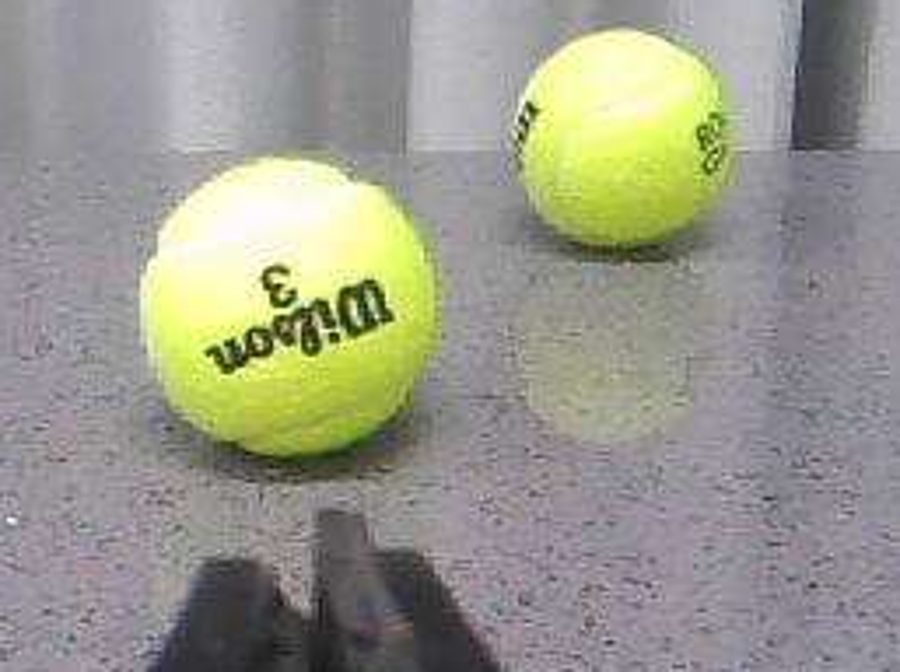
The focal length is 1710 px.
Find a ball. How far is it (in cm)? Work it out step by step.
Pixel: (288, 292)
Edges: (141, 308), (435, 308)
Apparent size = 435 − 141 = 294 px
Real size ≈ 6.5 cm
Distance = focal length × real size / apparent size = 1710 × 6.5 / 294 = 37.8 cm
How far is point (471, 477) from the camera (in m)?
0.388
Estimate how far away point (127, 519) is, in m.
0.368
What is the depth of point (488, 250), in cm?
55.2
